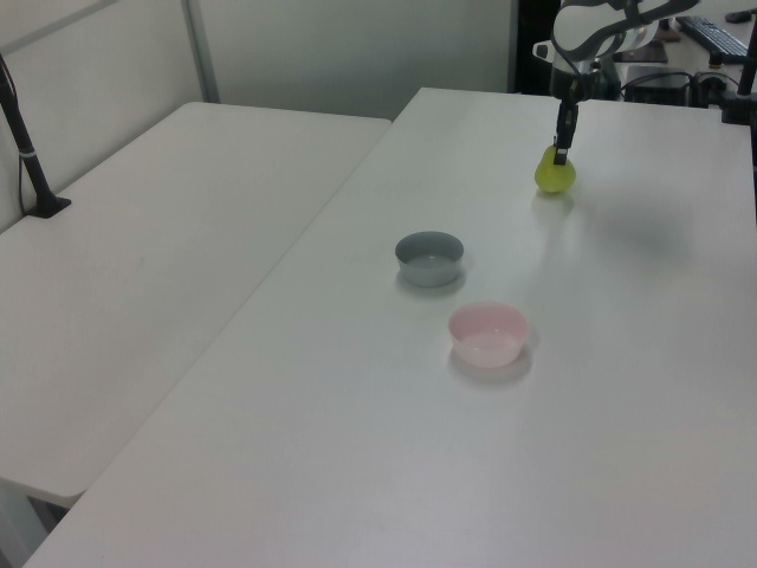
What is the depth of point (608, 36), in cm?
108.7
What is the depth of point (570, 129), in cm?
130.1
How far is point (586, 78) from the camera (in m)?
1.28
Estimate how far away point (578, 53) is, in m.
1.13
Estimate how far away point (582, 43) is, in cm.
111.4
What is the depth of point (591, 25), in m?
1.09
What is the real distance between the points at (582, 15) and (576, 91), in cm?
20.7
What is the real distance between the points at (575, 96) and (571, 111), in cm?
2.9
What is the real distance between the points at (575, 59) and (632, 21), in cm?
12.5
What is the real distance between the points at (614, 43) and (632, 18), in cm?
9.1
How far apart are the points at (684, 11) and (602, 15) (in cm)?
12.1
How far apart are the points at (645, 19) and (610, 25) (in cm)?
5.5
